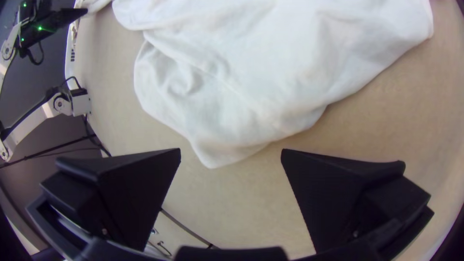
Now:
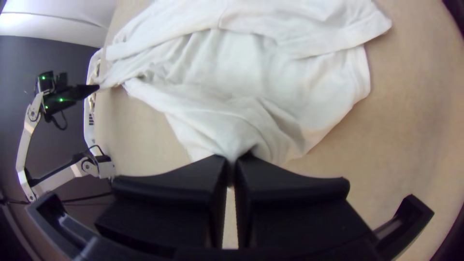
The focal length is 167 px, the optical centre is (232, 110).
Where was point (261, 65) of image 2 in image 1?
out of view
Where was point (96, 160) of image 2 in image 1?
[70, 95]
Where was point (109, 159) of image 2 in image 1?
[86, 92]
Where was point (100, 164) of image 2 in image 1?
[75, 99]
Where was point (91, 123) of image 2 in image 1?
[73, 59]
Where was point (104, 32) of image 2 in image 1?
out of view
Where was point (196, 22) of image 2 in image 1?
out of view
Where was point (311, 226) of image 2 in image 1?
on the gripper
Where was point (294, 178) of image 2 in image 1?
on the gripper
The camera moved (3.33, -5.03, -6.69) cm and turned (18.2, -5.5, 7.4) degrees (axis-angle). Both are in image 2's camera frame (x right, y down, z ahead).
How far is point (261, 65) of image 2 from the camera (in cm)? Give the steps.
Match in image 1: out of view, so can't triangulate
Depth ≈ 16.6 cm
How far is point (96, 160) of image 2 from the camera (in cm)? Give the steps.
Match in image 1: (70, 95)
Lens distortion: too large to triangulate
Depth ≈ 38.4 cm
